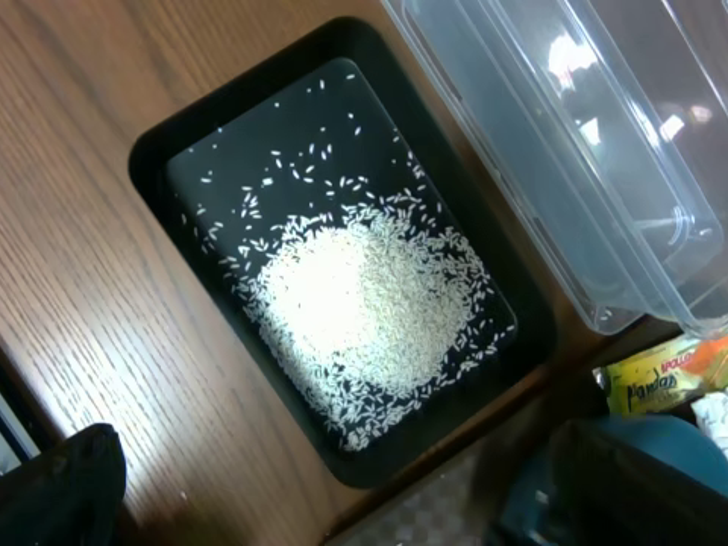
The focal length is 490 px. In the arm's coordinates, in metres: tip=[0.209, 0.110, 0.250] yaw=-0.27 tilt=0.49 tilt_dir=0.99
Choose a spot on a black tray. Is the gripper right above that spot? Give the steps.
Black tray: at (225, 137)
Spot straight below the gripper: (273, 325)
Offset right in the picture ≈ -0.035 m
Offset up in the picture ≈ 0.130 m
Picture right, in the arm's axes = (cos(yaw), sin(yaw)) = (cos(-0.27), sin(-0.27)) = (0.964, -0.267)
Picture up, in the arm's axes = (-sin(yaw), cos(yaw)) = (0.267, 0.964)
Move = offset right × picture right + offset up × picture up = -0.035 × (0.964, -0.267) + 0.130 × (0.267, 0.964) = (0.001, 0.135) m
Target = tip + move = (0.209, 0.110) + (0.001, 0.135) = (0.210, 0.245) m
Length of the move = √(0.001² + 0.135²) = 0.135 m
Lined up (within 0.02 m)? 0.135 ≥ 0.02, so no
